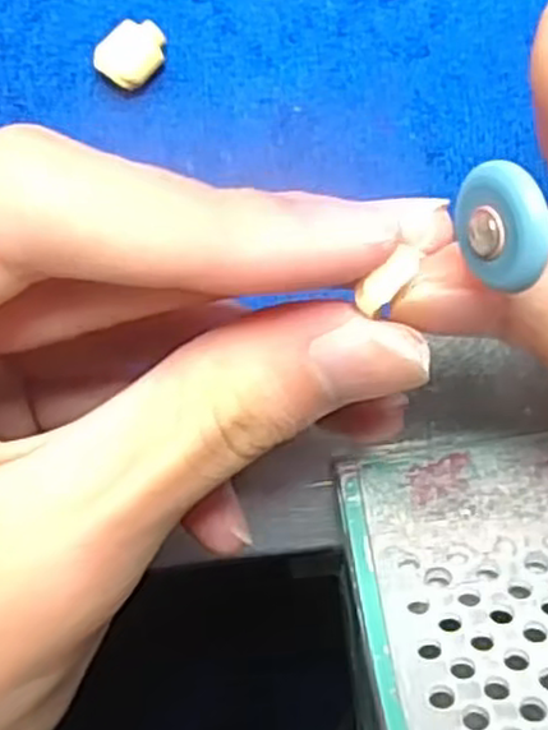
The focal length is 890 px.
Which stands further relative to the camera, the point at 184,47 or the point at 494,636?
the point at 184,47

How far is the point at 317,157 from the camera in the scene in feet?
0.615

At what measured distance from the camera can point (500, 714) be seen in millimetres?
150

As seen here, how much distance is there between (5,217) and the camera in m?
0.104

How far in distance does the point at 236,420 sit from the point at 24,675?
4.6cm

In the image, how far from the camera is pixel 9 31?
188 mm

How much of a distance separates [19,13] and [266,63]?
5.1 cm

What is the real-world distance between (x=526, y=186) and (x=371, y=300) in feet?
0.087

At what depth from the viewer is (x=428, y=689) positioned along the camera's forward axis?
15.4 centimetres

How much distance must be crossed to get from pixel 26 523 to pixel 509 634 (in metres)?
0.091

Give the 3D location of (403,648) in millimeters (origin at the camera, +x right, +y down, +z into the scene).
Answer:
(24, 52, 161)

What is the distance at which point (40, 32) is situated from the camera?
0.616ft

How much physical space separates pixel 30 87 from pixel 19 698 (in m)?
0.121

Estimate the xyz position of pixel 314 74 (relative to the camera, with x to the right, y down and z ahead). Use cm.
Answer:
(0.9, -6.0, 18.7)

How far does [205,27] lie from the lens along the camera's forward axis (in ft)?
0.614

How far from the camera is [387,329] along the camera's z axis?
115mm

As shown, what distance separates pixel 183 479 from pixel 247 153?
87 mm

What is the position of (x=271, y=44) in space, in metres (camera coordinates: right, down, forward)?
(0.000, -0.066, 0.187)

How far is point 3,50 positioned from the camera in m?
0.188
